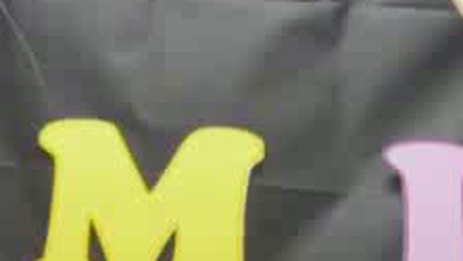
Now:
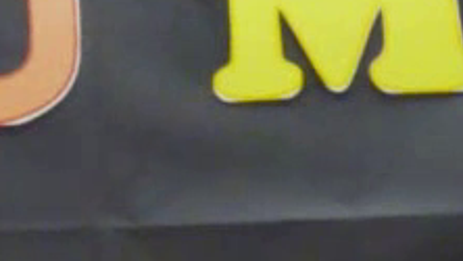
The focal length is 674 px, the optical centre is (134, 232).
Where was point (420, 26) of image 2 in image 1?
[207, 247]
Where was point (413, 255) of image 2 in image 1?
out of view
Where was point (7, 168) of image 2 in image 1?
out of view
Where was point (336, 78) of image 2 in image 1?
out of view
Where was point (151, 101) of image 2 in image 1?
out of view
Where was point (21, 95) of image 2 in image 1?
out of view
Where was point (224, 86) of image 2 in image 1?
out of view
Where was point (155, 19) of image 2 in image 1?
out of view
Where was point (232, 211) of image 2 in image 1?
out of view
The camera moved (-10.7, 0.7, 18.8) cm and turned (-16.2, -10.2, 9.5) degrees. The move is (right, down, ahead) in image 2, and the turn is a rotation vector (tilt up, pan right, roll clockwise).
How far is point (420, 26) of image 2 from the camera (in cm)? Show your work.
Match in image 1: (207, 247)
Lens distortion: too large to triangulate
Estimated depth ≈ 79.3 cm
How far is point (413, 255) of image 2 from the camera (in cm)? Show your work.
Match in image 1: out of view, so can't triangulate
Estimated depth ≈ 83.7 cm
